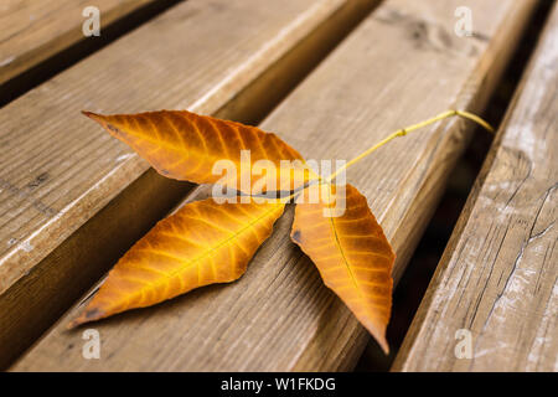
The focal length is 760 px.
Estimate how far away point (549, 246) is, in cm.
28.9
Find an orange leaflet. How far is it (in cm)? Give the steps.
Location: (210, 150)
Endpoints: (83, 113), (306, 175)
Apparent size = √((306 − 83)² + (175 − 113)²) = 231 px
Physical size ≈ 8.3 cm
Distance from the camera = focal length × physical size / apparent size = 760 × 8.3 / 231 = 27.3 cm
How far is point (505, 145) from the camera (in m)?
0.340
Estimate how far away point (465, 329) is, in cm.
26.1
